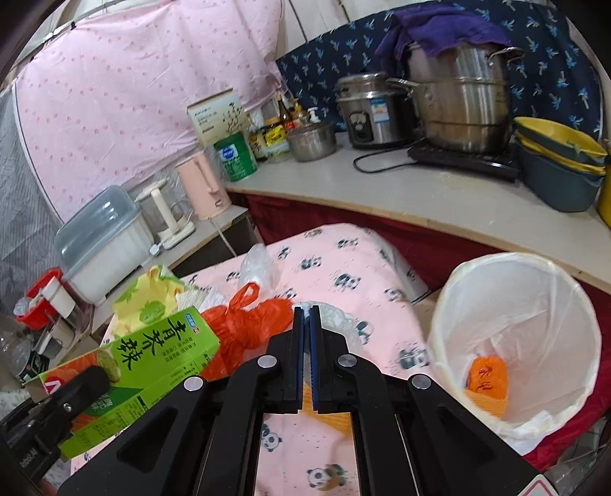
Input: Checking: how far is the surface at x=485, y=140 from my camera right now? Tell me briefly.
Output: Close to 0.368m.
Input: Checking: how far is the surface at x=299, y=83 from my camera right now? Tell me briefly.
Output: Close to 1.001m.
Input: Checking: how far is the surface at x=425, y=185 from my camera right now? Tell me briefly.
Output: Close to 0.433m.
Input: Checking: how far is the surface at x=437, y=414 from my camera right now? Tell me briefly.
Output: Close to 0.049m.
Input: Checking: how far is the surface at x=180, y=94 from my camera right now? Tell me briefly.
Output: Close to 0.739m.
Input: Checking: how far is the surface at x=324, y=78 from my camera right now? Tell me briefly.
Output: Close to 0.885m.
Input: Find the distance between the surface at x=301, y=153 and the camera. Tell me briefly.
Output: Roughly 0.783m from the viewpoint.
